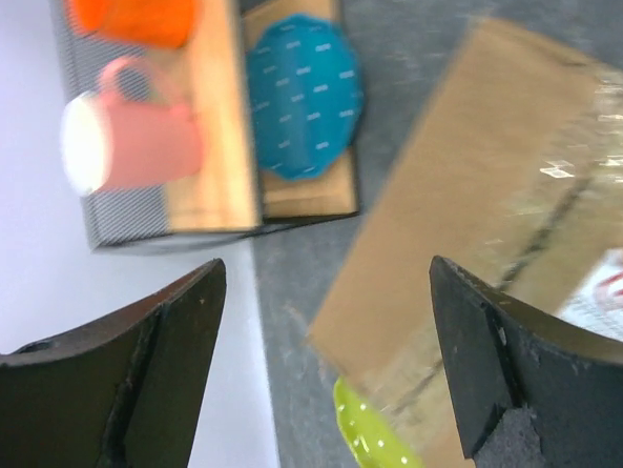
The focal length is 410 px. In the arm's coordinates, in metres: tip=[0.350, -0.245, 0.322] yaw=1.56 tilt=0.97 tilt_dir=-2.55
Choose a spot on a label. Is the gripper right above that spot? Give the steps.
Label: at (616, 304)
Where the gripper would land: (462, 227)
Gap right in the picture ≈ 0.077 m
Gap up in the picture ≈ -0.031 m
Picture right, in the arm's axes = (cos(yaw), sin(yaw)) = (cos(1.56), sin(1.56)) = (0.011, 1.000)
Picture up, in the arm's axes = (-sin(yaw), cos(yaw)) = (-1.000, 0.011)
Move = gap right * picture right + gap up * picture up = 0.077 * (0.011, 1.000) + (-0.031) * (-1.000, 0.011) = (0.032, 0.077) m
New position = tip + move = (0.350, -0.245) + (0.032, 0.077) = (0.382, -0.168) m
Length of the move = sqrt(0.032^2 + 0.077^2) = 0.083 m
Lined up (within 0.02 m)? 0.083 >= 0.02, so no
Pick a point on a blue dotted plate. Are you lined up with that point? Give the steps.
Blue dotted plate: at (306, 92)
Where the gripper would land: (462, 227)
Gap right in the picture ≈ -0.267 m
Gap up in the picture ≈ 0.125 m
Picture right, in the arm's axes = (cos(yaw), sin(yaw)) = (cos(1.56), sin(1.56)) = (0.011, 1.000)
Picture up, in the arm's axes = (-sin(yaw), cos(yaw)) = (-1.000, 0.011)
Move = gap right * picture right + gap up * picture up = -0.267 * (0.011, 1.000) + 0.125 * (-1.000, 0.011) = (-0.128, -0.266) m
New position = tip + move = (0.350, -0.245) + (-0.128, -0.266) = (0.222, -0.511) m
Length of the move = sqrt((-0.128)^2 + (-0.266)^2) = 0.295 m
Lined up (within 0.02 m)? 0.295 >= 0.02, so no
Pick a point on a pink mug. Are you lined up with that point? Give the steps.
Pink mug: at (121, 142)
Where the gripper would land: (462, 227)
Gap right in the picture ≈ -0.257 m
Gap up in the picture ≈ 0.056 m
Picture right, in the arm's axes = (cos(yaw), sin(yaw)) = (cos(1.56), sin(1.56)) = (0.011, 1.000)
Picture up, in the arm's axes = (-sin(yaw), cos(yaw)) = (-1.000, 0.011)
Move = gap right * picture right + gap up * picture up = -0.257 * (0.011, 1.000) + 0.056 * (-1.000, 0.011) = (-0.059, -0.256) m
New position = tip + move = (0.350, -0.245) + (-0.059, -0.256) = (0.291, -0.501) m
Length of the move = sqrt((-0.059)^2 + (-0.256)^2) = 0.263 m
Lined up (within 0.02 m)? 0.263 >= 0.02, so no
